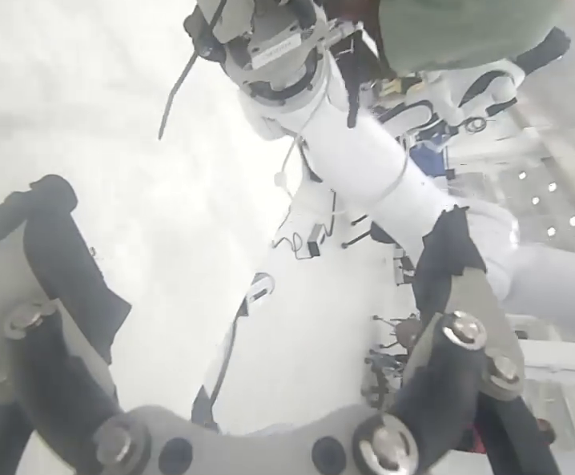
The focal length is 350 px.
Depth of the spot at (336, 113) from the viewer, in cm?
It's 32.3 centimetres away.

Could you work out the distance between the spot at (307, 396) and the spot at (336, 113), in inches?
The distance is about 101.3 inches.

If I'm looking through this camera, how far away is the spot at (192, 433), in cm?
Estimated at 6.5 centimetres.

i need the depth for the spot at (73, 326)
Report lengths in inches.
That's 3.0 inches.

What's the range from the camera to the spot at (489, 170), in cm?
Depth: 520.6 centimetres.

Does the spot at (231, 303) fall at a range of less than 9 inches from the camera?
no

